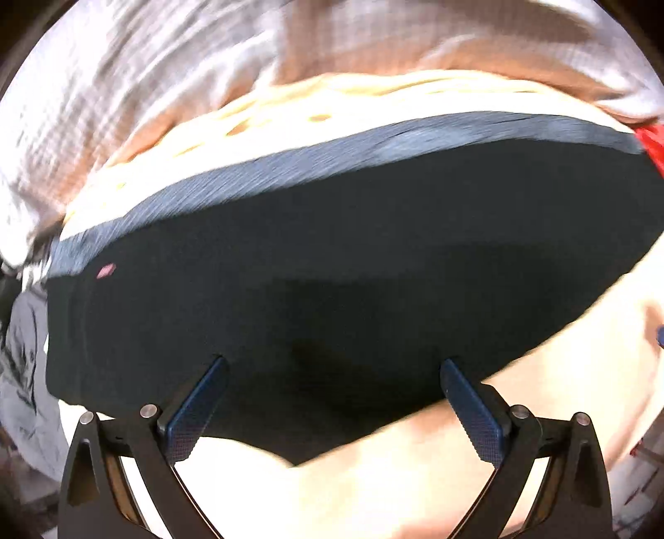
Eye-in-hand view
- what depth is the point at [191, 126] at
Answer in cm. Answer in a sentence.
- In this image, the depth of the point at [191, 126] is roughly 17.5 cm.
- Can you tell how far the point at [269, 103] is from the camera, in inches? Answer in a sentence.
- The distance between the lens and the point at [269, 103] is 7.3 in.
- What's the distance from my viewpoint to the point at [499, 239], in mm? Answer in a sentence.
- Seen from the camera, the point at [499, 239] lies at a depth of 127 mm.
